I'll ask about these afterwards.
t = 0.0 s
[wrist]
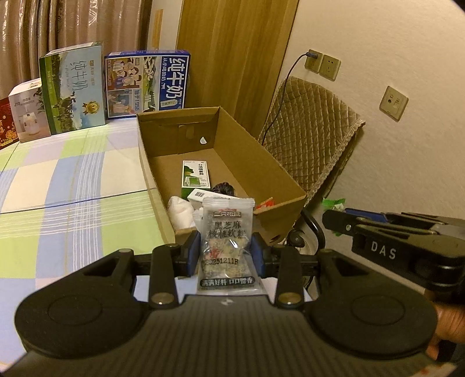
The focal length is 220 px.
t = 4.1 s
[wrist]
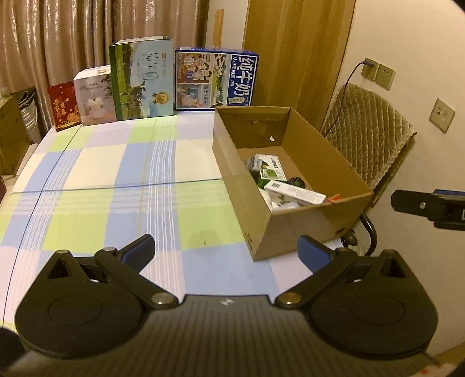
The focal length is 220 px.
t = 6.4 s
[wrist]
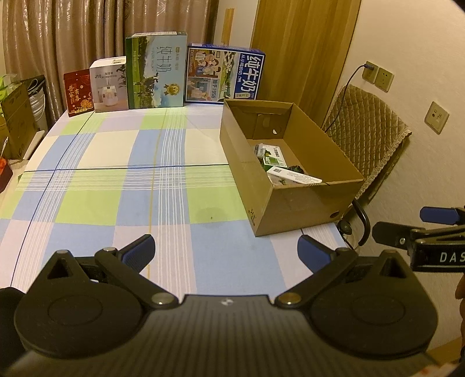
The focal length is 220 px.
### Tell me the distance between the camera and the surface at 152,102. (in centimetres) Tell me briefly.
The camera depth at the surface at 152,102 is 71 cm.

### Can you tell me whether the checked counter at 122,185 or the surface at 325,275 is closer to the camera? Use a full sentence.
Of the checked counter at 122,185 and the surface at 325,275, nearest the camera position is the surface at 325,275.

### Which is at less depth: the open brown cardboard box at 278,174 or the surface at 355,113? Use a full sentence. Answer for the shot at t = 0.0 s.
Between the open brown cardboard box at 278,174 and the surface at 355,113, the lens is nearest to the open brown cardboard box at 278,174.

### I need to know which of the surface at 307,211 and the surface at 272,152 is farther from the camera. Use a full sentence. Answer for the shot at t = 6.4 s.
Of the pair the surface at 307,211 and the surface at 272,152, the one farther out is the surface at 272,152.

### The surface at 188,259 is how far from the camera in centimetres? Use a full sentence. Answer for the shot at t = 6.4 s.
As far as I can tell, the surface at 188,259 is 35 cm from the camera.

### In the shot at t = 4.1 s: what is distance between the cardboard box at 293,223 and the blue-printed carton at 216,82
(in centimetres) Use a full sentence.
The direct distance between the cardboard box at 293,223 and the blue-printed carton at 216,82 works out to 58 cm.

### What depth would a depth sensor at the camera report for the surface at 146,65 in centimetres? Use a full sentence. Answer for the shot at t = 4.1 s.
The camera is separated from the surface at 146,65 by 57 cm.

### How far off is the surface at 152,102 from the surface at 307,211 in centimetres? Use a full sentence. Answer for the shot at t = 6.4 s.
A straight line from the surface at 307,211 to the surface at 152,102 would be 64 cm long.

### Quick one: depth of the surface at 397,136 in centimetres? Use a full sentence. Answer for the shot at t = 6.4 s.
The distance from the camera to the surface at 397,136 is 60 cm.

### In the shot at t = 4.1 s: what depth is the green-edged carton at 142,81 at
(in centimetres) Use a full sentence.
From the lens, the green-edged carton at 142,81 is about 60 cm away.

